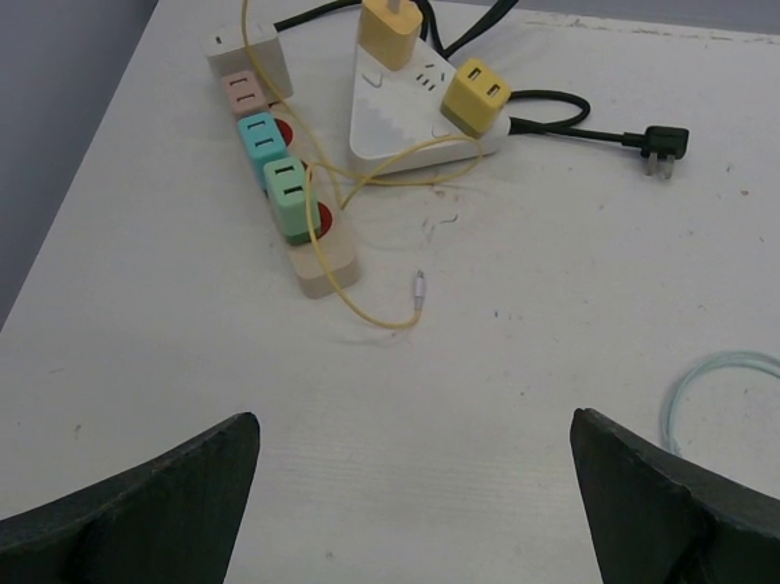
With the gripper fingers opening to 20 millimetres, is the plug at pixel (478, 93) too wide to fit between them?
Yes

what sideways direction should the black plug at pixel (663, 139) move in to be centred in the image horizontally?
Left

Is the black plug at pixel (663, 139) on the right-hand or left-hand side of the plug at pixel (478, 93) in this picture?
Right

in the image, relative to the black plug at pixel (663, 139), is the socket at pixel (396, 116) left or right?
Left

